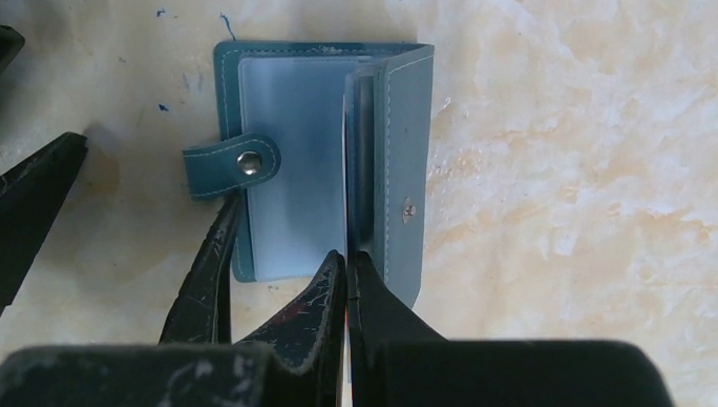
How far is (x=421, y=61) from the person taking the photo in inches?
6.26

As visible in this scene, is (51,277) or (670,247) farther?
(670,247)

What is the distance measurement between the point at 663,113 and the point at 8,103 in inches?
11.30

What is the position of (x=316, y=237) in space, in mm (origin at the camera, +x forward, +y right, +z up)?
(203, -19, -15)

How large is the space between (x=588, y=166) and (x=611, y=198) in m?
0.024

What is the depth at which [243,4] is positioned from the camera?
17.1cm

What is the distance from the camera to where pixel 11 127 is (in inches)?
6.82

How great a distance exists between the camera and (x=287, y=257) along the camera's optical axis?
0.208 m

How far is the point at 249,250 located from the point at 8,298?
89mm

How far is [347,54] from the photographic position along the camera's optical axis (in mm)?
183

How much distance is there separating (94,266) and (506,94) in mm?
197

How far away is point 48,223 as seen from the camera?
0.561ft

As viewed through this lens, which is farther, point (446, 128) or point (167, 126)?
point (446, 128)

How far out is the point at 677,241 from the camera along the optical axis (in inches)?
9.85

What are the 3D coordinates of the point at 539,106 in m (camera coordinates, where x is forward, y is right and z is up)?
(0.207, 0.083, 0.044)

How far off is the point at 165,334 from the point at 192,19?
11.4cm

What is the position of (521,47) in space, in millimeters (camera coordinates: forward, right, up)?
(196, 71, 68)

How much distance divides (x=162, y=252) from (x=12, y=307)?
69 millimetres

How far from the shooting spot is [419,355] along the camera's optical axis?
0.033 meters

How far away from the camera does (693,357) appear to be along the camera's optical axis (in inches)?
11.33

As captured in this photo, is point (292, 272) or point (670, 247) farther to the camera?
point (670, 247)

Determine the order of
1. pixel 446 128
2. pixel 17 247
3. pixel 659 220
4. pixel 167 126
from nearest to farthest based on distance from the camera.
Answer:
pixel 17 247 → pixel 167 126 → pixel 446 128 → pixel 659 220

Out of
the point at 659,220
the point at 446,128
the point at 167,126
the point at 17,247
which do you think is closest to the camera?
the point at 17,247
